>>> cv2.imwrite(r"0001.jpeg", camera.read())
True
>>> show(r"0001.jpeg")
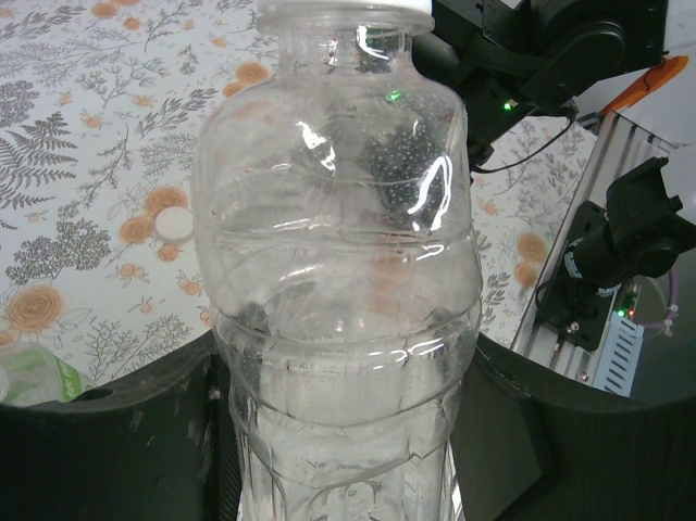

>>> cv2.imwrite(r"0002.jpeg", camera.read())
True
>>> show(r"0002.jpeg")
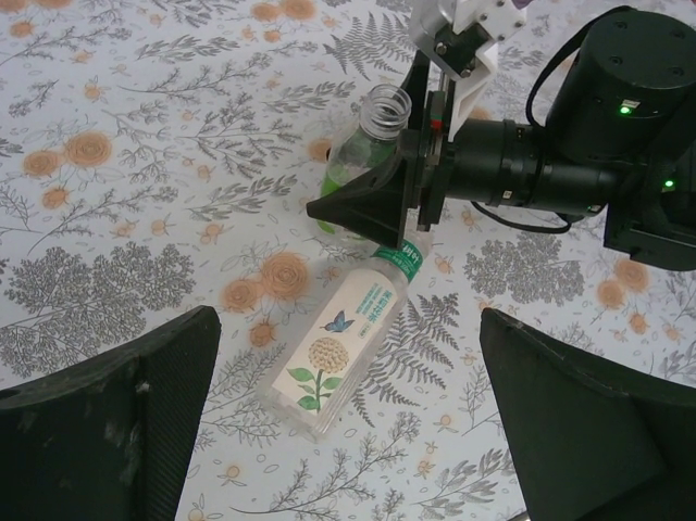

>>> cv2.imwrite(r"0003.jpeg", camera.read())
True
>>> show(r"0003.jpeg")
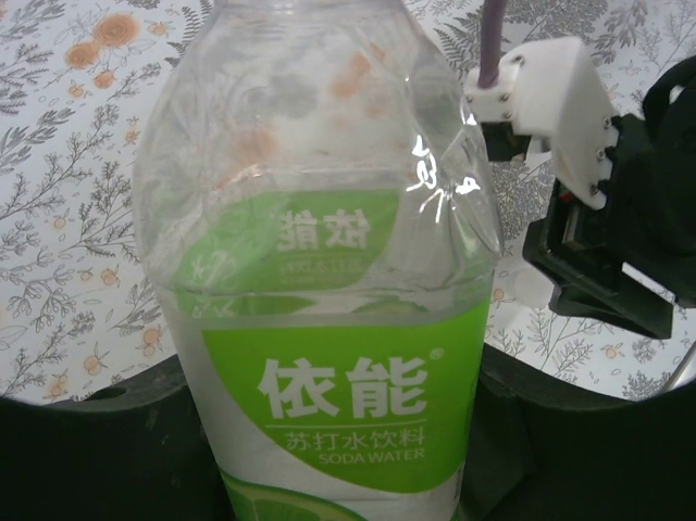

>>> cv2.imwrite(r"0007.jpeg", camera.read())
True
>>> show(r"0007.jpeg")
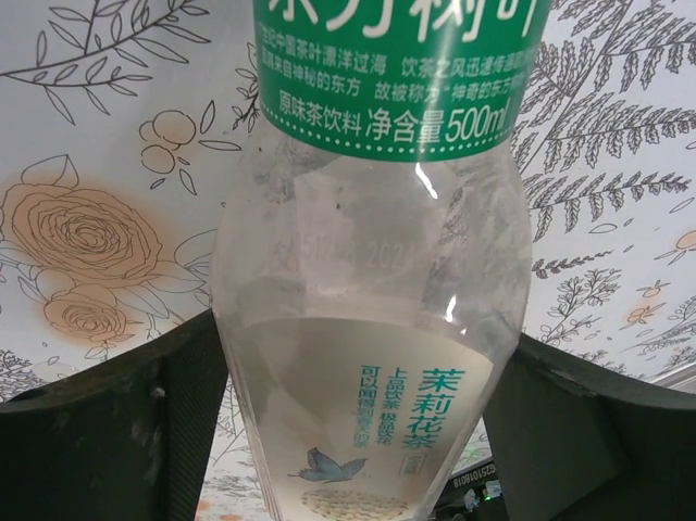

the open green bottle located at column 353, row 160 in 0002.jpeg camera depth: 32.4 centimeters.
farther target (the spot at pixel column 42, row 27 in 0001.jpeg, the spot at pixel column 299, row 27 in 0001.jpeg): The spot at pixel column 42, row 27 in 0001.jpeg.
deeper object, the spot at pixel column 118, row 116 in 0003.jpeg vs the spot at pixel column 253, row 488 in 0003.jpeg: The spot at pixel column 118, row 116 in 0003.jpeg.
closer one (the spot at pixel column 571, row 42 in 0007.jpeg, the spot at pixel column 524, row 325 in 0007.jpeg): The spot at pixel column 571, row 42 in 0007.jpeg.
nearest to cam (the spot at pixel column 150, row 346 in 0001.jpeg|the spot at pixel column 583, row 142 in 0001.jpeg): The spot at pixel column 150, row 346 in 0001.jpeg.
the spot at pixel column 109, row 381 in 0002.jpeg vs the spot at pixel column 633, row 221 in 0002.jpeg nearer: The spot at pixel column 109, row 381 in 0002.jpeg.
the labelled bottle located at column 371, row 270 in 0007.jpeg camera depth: 6.3 centimeters.
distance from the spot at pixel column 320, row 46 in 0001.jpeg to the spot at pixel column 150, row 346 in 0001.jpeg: 34.4 centimeters.
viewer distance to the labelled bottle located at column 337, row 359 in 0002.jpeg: 30.4 centimeters.
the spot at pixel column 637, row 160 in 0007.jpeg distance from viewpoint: 11.4 centimeters.
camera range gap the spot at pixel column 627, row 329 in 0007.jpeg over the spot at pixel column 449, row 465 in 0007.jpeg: 7.9 centimeters.
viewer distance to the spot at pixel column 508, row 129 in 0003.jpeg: 18.5 centimeters.
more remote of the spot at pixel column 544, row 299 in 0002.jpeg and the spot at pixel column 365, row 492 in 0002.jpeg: The spot at pixel column 544, row 299 in 0002.jpeg.
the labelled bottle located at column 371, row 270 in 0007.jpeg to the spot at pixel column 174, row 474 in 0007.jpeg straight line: 7.7 centimeters.
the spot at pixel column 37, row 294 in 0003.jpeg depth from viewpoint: 33.8 centimeters.
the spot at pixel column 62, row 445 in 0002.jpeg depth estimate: 7.1 centimeters.
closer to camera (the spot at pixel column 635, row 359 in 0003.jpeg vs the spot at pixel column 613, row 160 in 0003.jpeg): The spot at pixel column 613, row 160 in 0003.jpeg.
